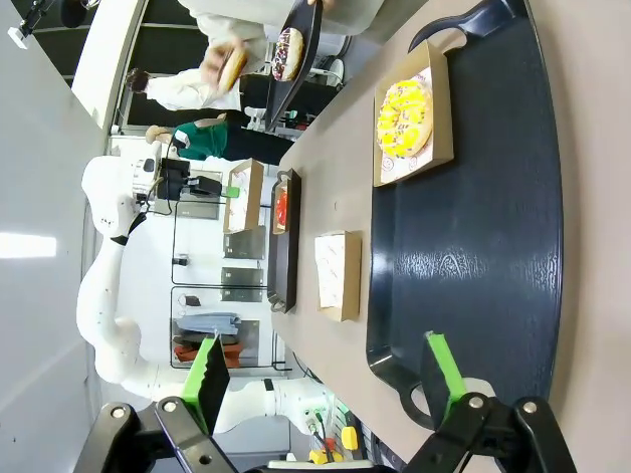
What's the camera depth reading for the spot at pixel (128,291)?

375.5 centimeters.

For this image, determine the depth of the spot at pixel (211,278).

407.0 centimeters.

What's the distance from my viewpoint to the spot at pixel (335,52)?

313.0 centimeters.

